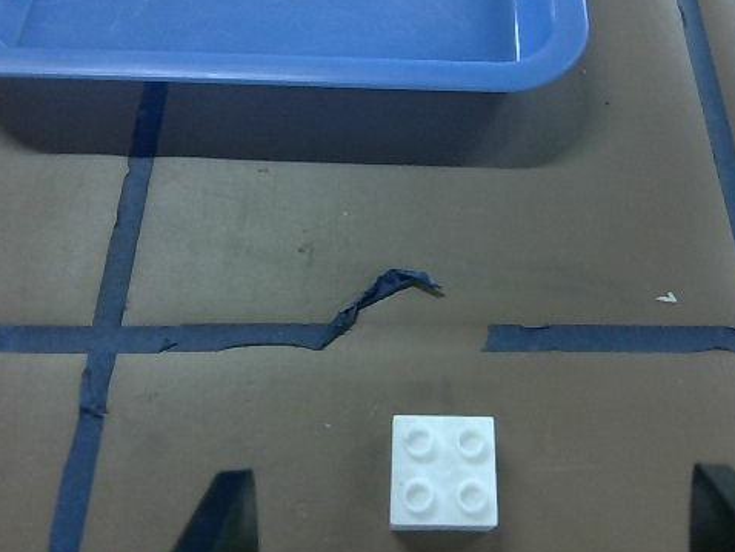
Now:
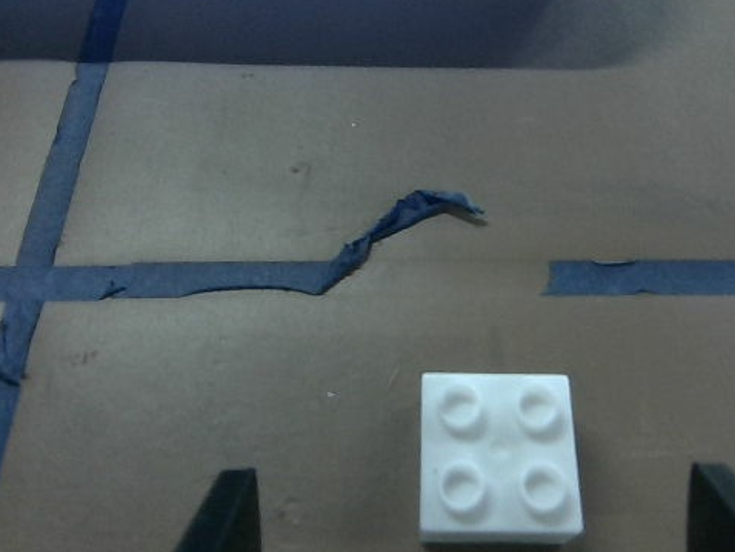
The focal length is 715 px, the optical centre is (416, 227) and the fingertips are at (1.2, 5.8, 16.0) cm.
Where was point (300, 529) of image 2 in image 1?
[307, 521]
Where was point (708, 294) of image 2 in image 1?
[600, 351]
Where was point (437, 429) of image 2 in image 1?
[403, 455]
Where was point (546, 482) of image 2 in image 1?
[474, 492]
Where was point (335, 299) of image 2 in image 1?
[331, 353]
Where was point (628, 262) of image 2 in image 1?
[545, 326]
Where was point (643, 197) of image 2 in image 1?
[560, 275]
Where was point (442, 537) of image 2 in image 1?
[404, 527]
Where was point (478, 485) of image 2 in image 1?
[429, 494]
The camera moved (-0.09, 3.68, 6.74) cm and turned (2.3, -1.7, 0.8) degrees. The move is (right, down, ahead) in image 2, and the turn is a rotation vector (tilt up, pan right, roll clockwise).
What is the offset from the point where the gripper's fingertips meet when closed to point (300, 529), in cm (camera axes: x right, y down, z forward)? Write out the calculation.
Same point in image 1: (307, 521)
Lens distortion: small
Without the rotation = (307, 521) rotated by (-2.3, 1.7, -0.8) degrees = (331, 555)
Shift in x = 331 - 300 = 31 px
Pixels from centre = 331 - 416 = -85 px
Depth = (focal length * move right - pixels from centre * move ahead) / shift = (715 * (-0.09) - (-85) * 6.74) / 31 = (-64.35 - (-572.9)) / 31 = 508.55 / 31 = 16.4 cm
Right of the camera = (x - centre x) * depth / focal length = (300 - 416) * 16.4 / 715 = -2.7 cm
Down from the camera = (y - centre y) * depth / focal length = (529 - 227) * 16.4 / 715 = 6.9 cm
Offset = (right, down, depth) - fingertips = (-2.7, 6.9, 16.4) - (1.2, 5.8, 16.0) = (-3.9, 1.1, 0.4) cm
Between the fingers? maybe
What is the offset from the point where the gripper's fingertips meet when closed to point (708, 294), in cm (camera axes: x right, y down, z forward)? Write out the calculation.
Same point in image 1: (600, 351)
Lens distortion: small
Without the rotation = (600, 351) rotated by (-2.3, 1.7, -0.8) degrees = (626, 379)
Shift in y = 379 - 294 = 85 px
Pixels from centre = 379 - 227 = 152 px
Depth = (focal length * move down - pixels from centre * move ahead) / shift = (715 * 3.68 - 152 * 6.74) / 85 = (2631.2 - 1024.48) / 85 = 1606.72 / 85 = 18.9 cm
Right of the camera = (x - centre x) * depth / focal length = (708 - 416) * 18.9 / 715 = 7.7 cm
Down from the camera = (y - centre y) * depth / focal length = (294 - 227) * 18.9 / 715 = 1.8 cm
Offset = (right, down, depth) - fingertips = (7.7, 1.8, 18.9) - (1.2, 5.8, 16.0) = (6.5, -4.0, 2.9) cm
Between the fingers? no
